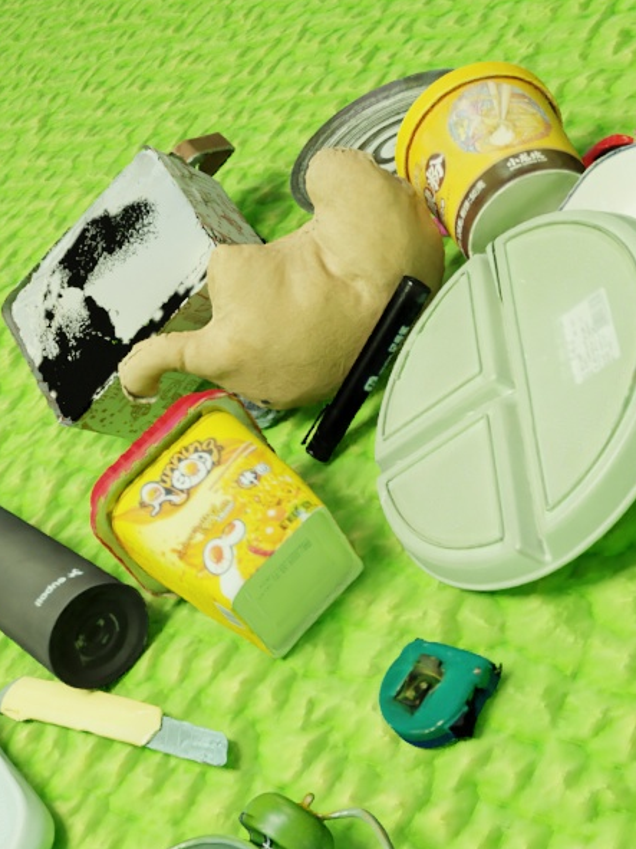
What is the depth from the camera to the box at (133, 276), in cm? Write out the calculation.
Edges: (232, 201), (48, 404)
Physical size across the view ≈ 20.4 cm
Size in pixels = √((232 − 48)² + (404 − 201)²) = 274 px
Focal length ≈ 1320 px
Distance = focal length × physical size ÷ size in pixels = 1320 × 20.4 ÷ 274 = 98.3 cm
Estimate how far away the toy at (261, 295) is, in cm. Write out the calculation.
Edges: (366, 153), (129, 396)
Physical size across the view ≈ 21.7 cm
Size in pixels = √((366 − 129)² + (396 − 153)²) = 339 px
Distance = focal length × physical size ÷ size in pixels = 1320 × 21.7 ÷ 339 = 84.5 cm
